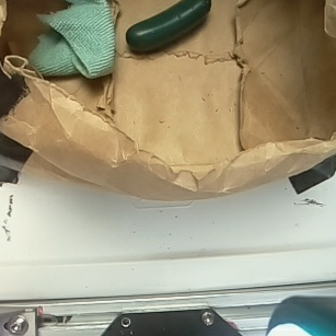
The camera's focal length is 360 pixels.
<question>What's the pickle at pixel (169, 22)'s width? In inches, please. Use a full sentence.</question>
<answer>The span of the pickle at pixel (169, 22) from edge to edge is 1.0 inches.</answer>
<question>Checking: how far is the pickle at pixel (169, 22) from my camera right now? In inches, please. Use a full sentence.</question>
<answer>The z-distance from the camera to the pickle at pixel (169, 22) is 10.6 inches.</answer>
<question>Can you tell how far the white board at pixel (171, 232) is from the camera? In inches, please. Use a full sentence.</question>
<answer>From the lens, the white board at pixel (171, 232) is about 11.1 inches away.</answer>
